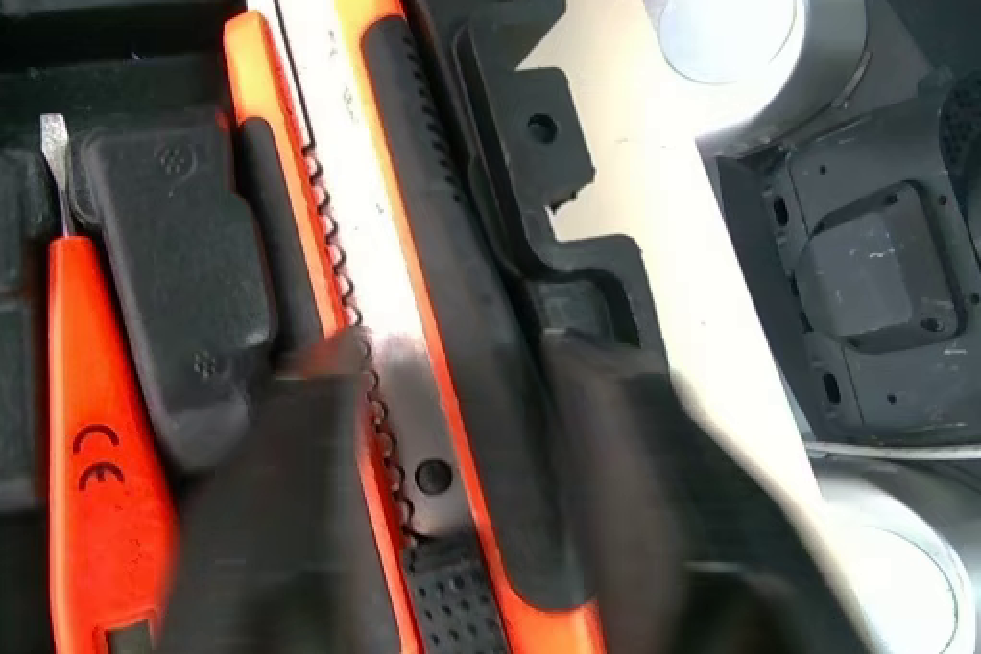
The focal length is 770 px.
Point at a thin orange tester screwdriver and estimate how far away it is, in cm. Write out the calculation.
Location: (95, 449)
Endpoints: (50, 444), (151, 442)
Size in pixels = √((151 - 50)² + (444 - 442)²) = 101 px
True size ≈ 1.2 cm
Distance from the camera = focal length × true size / size in pixels = 770 × 1.2 / 101 = 9.1 cm
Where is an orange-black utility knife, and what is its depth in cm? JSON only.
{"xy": [438, 334], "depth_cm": 10.7}
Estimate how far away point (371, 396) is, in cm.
11.2
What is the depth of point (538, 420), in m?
0.106
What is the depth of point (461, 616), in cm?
9.8
